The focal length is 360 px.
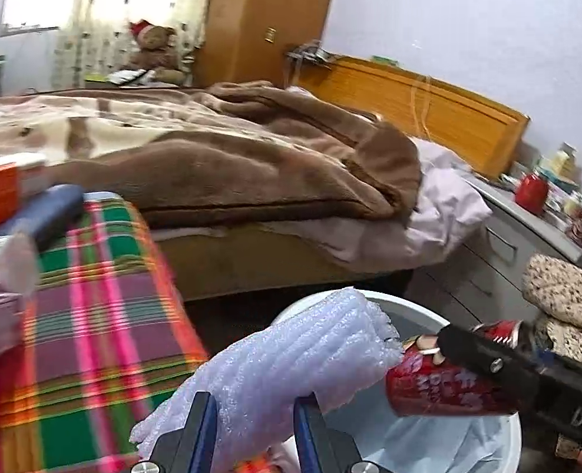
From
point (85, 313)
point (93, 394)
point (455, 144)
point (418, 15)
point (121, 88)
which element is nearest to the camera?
point (93, 394)

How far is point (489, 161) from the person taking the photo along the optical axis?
1110 mm

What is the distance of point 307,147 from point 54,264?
3.061ft

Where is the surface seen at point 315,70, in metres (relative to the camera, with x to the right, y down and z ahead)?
(0.152, -0.946, 1.899)

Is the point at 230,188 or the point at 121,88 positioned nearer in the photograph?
the point at 230,188

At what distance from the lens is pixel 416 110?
138.1 centimetres

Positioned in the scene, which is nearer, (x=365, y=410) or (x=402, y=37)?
(x=365, y=410)

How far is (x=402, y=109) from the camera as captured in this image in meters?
1.445

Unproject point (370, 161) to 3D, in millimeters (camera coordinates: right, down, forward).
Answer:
(216, -209, 967)

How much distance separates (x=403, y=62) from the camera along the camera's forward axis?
1525mm

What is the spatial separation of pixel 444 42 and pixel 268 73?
3.409 ft

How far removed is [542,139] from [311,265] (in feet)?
3.165

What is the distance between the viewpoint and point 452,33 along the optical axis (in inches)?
50.02

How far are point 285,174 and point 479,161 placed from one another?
31.65 inches

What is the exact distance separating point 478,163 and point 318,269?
0.775 meters

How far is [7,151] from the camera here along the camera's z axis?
2.239 feet

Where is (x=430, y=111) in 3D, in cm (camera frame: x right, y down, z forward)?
(55.8, -51.8, 132.3)

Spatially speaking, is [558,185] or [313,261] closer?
[313,261]

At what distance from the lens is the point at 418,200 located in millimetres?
864

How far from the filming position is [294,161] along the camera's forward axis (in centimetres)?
74.2

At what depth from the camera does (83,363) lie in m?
0.202

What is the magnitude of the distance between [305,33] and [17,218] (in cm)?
211.6

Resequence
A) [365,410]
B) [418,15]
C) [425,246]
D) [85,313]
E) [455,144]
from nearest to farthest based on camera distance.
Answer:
[85,313] < [365,410] < [425,246] < [455,144] < [418,15]
